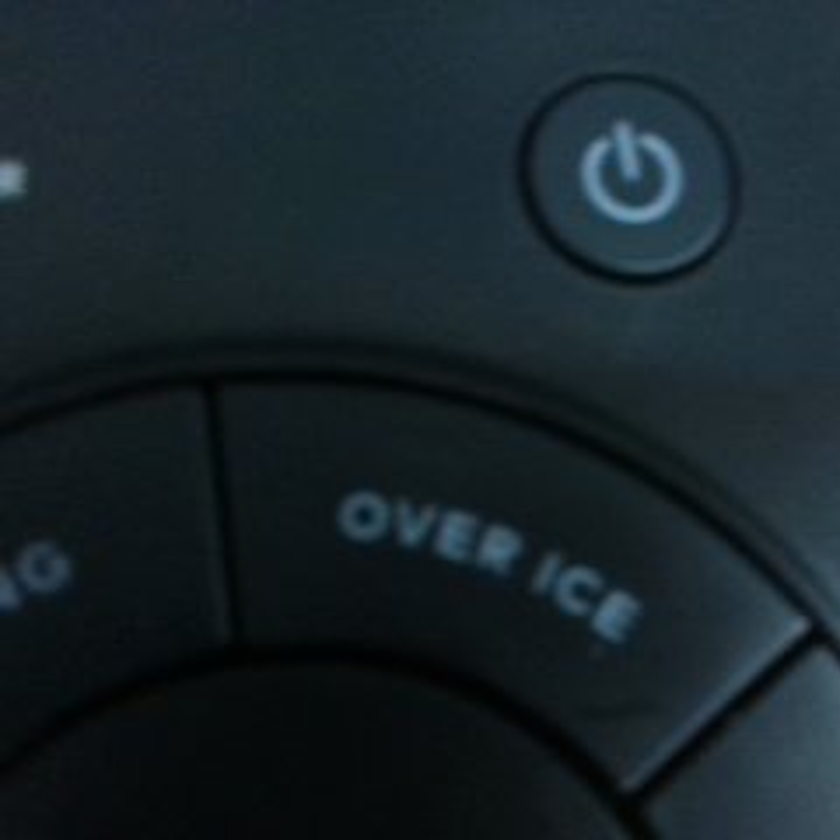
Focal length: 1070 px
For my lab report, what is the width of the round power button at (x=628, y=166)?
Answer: 1.1 centimeters
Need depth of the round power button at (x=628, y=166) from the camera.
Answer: 6.0 centimeters
